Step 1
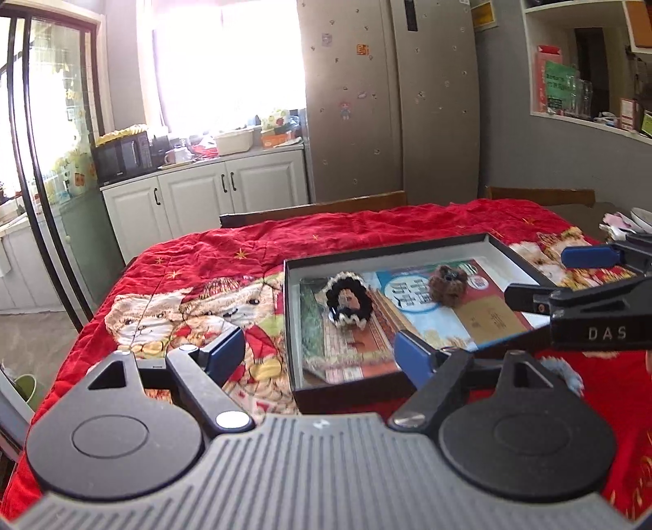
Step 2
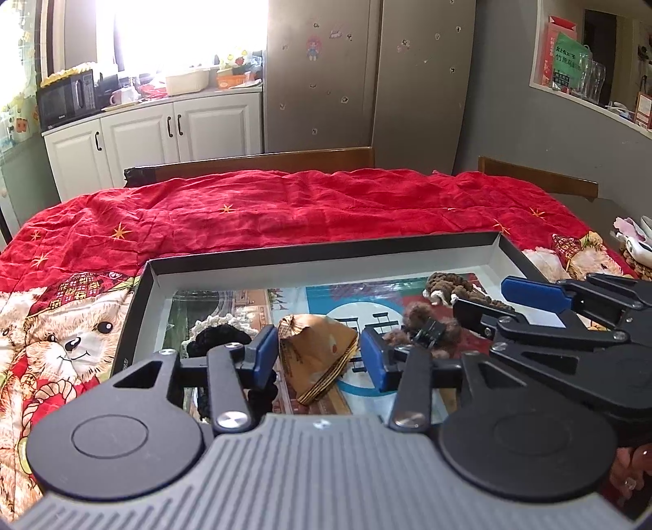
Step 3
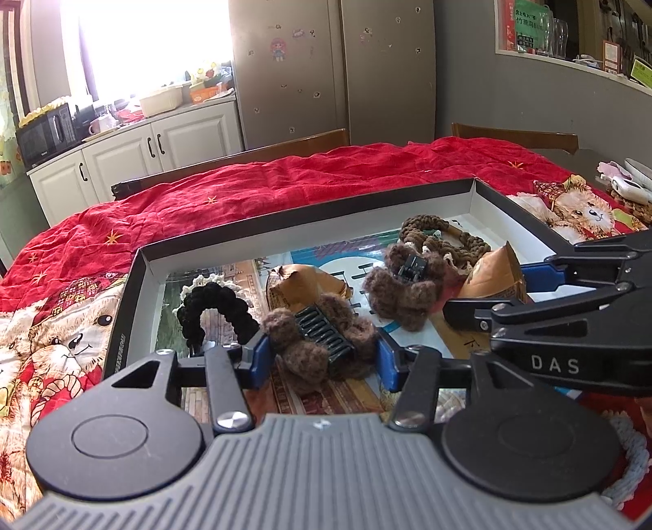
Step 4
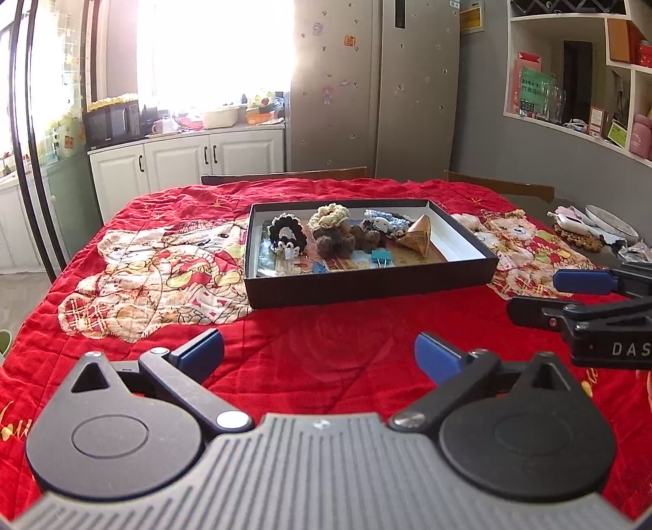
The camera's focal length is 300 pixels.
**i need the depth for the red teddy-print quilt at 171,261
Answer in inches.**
15.7 inches.

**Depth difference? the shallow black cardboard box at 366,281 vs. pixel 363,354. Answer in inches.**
2.2 inches.

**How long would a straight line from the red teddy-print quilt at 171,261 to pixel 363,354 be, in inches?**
11.8 inches.

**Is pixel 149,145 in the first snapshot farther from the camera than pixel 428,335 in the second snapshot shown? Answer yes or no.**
Yes.

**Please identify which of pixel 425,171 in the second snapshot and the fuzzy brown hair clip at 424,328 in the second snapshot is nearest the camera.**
The fuzzy brown hair clip at 424,328 in the second snapshot.

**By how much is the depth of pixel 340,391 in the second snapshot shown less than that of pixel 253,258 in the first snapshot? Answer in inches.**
12.8 inches.

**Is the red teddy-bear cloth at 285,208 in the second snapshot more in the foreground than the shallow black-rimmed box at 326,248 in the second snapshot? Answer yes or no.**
No.

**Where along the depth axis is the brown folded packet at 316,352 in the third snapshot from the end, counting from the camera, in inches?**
6.4 inches.

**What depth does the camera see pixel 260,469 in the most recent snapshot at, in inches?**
1.8 inches.

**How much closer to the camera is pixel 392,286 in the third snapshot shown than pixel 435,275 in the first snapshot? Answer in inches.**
6.7 inches.

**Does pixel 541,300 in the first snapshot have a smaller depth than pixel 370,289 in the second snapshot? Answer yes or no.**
Yes.

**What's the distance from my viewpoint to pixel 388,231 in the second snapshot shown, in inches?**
12.5 inches.

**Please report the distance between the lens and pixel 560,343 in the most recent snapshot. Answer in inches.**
10.3 inches.

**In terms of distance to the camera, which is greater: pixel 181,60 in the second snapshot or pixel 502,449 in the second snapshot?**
Pixel 181,60 in the second snapshot.

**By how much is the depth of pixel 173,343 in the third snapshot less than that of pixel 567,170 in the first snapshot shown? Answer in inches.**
28.3 inches.

